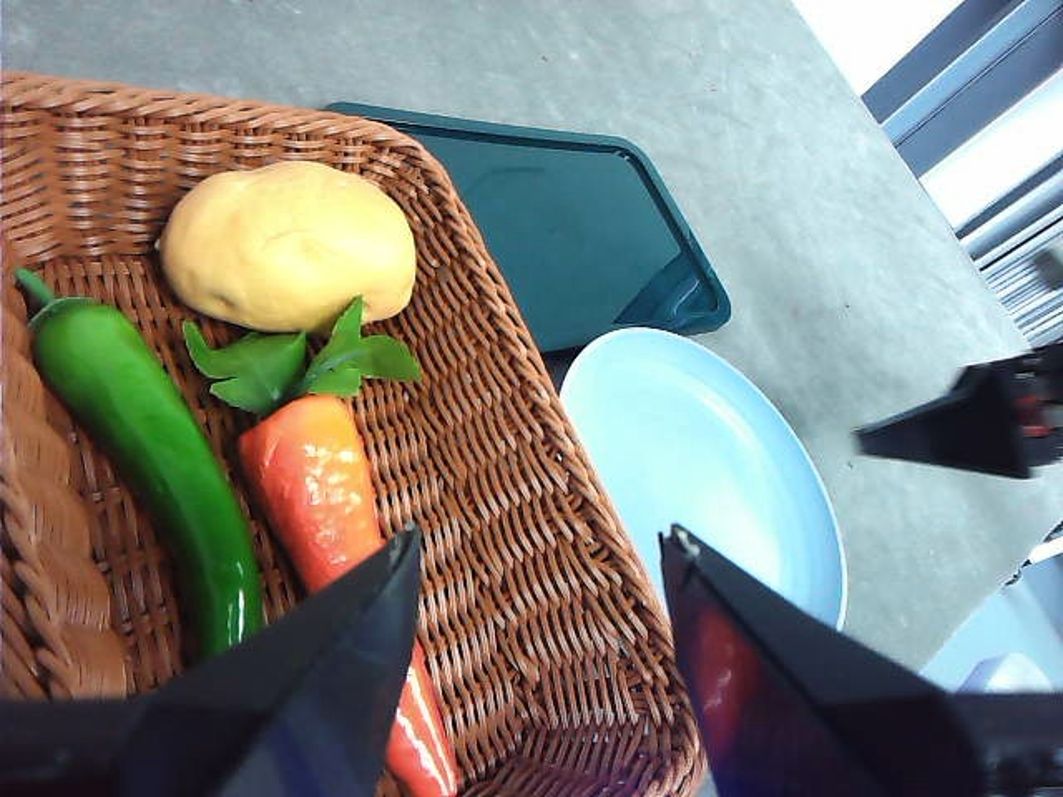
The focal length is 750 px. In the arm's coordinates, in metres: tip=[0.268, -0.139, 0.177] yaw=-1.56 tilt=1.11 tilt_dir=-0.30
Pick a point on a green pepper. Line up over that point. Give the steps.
Green pepper: pixel (142, 450)
Where the gripper would land: (275, 755)
Error right in the picture ~ -0.067 m
Error up in the picture ~ 0.071 m
Picture right, in the arm's axes = (cos(yaw), sin(yaw)) = (cos(-1.56), sin(-1.56)) = (0.011, -1.000)
Picture up, in the arm's axes = (-sin(yaw), cos(yaw)) = (1.000, 0.011)
Move = error right * picture right + error up * picture up = -0.067 * (0.011, -1.000) + 0.071 * (1.000, 0.011) = (0.070, 0.068) m
Goal = tip + move = (0.268, -0.139) + (0.070, 0.068) = (0.338, -0.071) m
Length of the move = sqrt(0.070**2 + 0.068**2) = 0.098 m
Already lined up (within 0.02 m)? 0.098 >= 0.02, so no
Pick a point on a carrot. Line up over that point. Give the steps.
Carrot: pixel (324, 500)
Where the gripper would land: (275, 755)
Error right in the picture ~ -0.011 m (measured in the arm's xy plane; from this camera angle, the point appears right of the landing spot)
Error up in the picture ~ 0.068 m
Picture right, in the arm's axes = (cos(yaw), sin(yaw)) = (cos(-1.56), sin(-1.56)) = (0.011, -1.000)
Picture up, in the arm's axes = (-sin(yaw), cos(yaw)) = (1.000, 0.011)
Move = error right * picture right + error up * picture up = -0.011 * (0.011, -1.000) + 0.068 * (1.000, 0.011) = (0.068, 0.012) m
Goal = tip + move = (0.268, -0.139) + (0.068, 0.012) = (0.336, -0.127) m
Length of the move = sqrt(0.068**2 + 0.012**2) = 0.069 m
Already lined up (within 0.02 m)? 0.069 >= 0.02, so no
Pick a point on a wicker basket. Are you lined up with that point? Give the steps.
Wicker basket: pixel (500, 482)
Where the gripper would land: (275, 755)
Error right in the picture ~ 0.060 m
Error up in the picture ~ 0.102 m
Picture right, in the arm's axes = (cos(yaw), sin(yaw)) = (cos(-1.56), sin(-1.56)) = (0.011, -1.000)
Picture up, in the arm's axes = (-sin(yaw), cos(yaw)) = (1.000, 0.011)
Move = error right * picture right + error up * picture up = 0.060 * (0.011, -1.000) + 0.102 * (1.000, 0.011) = (0.103, -0.059) m
Goal = tip + move = (0.268, -0.139) + (0.103, -0.059) = (0.371, -0.198) m
Length of the move = sqrt(0.103**2 + (-0.059)**2) = 0.119 m
Lined up (within 0.02 m)? 0.119 >= 0.02, so no
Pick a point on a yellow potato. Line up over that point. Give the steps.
Yellow potato: pixel (291, 244)
Where the gripper would land: (275, 755)
Error right in the picture ~ -0.045 m (measured in the arm's xy plane; from this camera angle, the point appears right of the landing spot)
Error up in the picture ~ 0.148 m
Picture right, in the arm's axes = (cos(yaw), sin(yaw)) = (cos(-1.56), sin(-1.56)) = (0.011, -1.000)
Picture up, in the arm's axes = (-sin(yaw), cos(yaw)) = (1.000, 0.011)
Move = error right * picture right + error up * picture up = -0.045 * (0.011, -1.000) + 0.148 * (1.000, 0.011) = (0.148, 0.047) m
Goal = tip + move = (0.268, -0.139) + (0.148, 0.047) = (0.416, -0.092) m
Length of the move = sqrt(0.148**2 + 0.047**2) = 0.155 m
Already lined up (within 0.02 m)? 0.155 >= 0.02, so no
